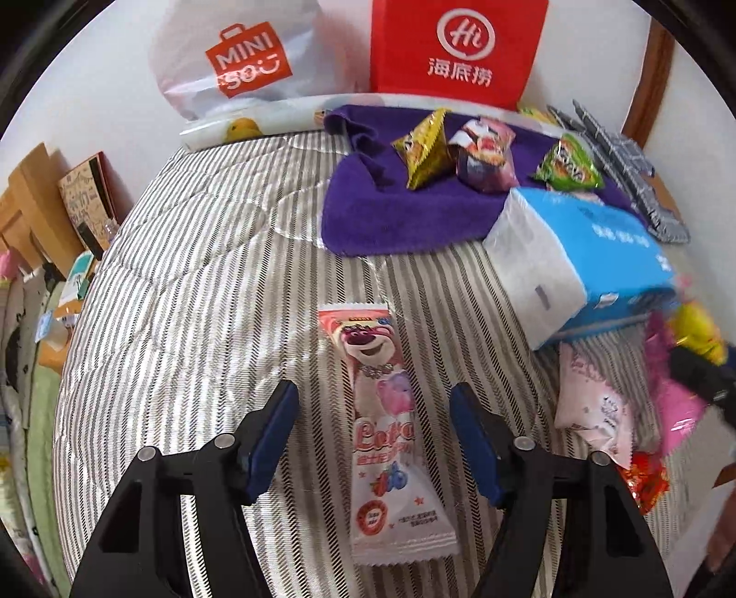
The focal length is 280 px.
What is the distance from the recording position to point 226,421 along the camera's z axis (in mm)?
114

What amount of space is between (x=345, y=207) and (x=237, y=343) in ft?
0.322

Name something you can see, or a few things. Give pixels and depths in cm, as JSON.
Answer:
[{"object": "pink candy bar", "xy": [386, 437], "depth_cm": 9.2}, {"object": "purple towel", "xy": [405, 220], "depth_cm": 16.0}]

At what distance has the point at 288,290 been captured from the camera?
15.8 centimetres

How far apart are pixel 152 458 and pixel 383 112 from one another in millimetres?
353

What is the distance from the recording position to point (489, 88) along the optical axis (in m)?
0.291

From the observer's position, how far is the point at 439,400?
0.128 m

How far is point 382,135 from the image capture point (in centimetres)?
27.3

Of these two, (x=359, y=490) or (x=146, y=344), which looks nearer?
(x=359, y=490)

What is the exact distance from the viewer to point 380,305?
0.156 m

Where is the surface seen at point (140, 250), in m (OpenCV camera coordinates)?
(-0.194, -0.052, 0.173)

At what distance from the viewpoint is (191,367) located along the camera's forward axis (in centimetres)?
12.7

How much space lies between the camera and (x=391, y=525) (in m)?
0.072

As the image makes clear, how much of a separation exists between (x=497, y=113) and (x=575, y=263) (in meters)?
0.315

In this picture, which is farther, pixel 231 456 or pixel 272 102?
pixel 272 102

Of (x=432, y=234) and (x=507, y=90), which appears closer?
(x=432, y=234)

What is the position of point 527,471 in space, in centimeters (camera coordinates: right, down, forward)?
(4.2, 4.3, 6.1)

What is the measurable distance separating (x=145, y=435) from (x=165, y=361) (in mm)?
45
